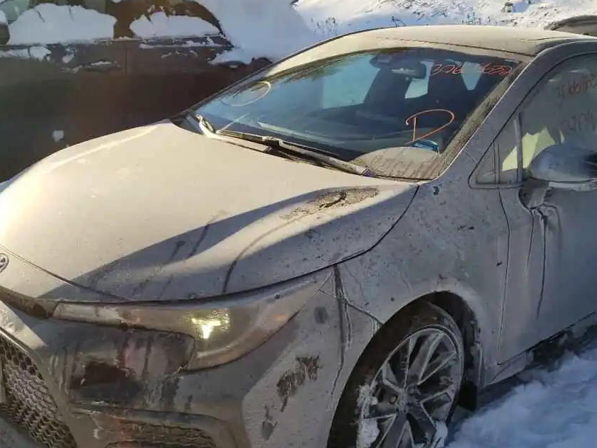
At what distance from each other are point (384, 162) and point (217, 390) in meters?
1.15

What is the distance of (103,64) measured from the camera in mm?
5551

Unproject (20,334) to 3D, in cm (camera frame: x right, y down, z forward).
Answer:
(-81, 32, 219)

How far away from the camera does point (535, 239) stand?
2905 millimetres

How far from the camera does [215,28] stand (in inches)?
244

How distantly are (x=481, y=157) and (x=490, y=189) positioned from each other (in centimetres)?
13

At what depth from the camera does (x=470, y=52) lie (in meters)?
3.28

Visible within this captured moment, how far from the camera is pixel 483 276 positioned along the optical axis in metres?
2.70

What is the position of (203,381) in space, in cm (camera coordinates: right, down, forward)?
(-27, 44, 207)

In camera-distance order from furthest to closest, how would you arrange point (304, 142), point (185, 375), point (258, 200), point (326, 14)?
point (326, 14)
point (304, 142)
point (258, 200)
point (185, 375)

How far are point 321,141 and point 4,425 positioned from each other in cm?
156

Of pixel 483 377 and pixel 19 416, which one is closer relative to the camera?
pixel 19 416

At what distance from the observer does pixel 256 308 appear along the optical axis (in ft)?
6.90

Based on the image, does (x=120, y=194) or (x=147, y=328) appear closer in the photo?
(x=147, y=328)

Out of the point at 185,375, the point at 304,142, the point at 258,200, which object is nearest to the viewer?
the point at 185,375

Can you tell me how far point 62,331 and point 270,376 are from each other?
608 mm

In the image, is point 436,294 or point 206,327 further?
point 436,294

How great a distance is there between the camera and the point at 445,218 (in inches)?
102

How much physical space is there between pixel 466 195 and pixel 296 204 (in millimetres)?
668

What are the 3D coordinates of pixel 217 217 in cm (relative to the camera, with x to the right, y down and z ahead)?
(-26, -2, 237)

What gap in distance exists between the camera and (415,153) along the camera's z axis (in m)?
2.80

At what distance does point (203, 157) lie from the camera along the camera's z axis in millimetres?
2929

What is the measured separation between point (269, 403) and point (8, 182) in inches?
63.5
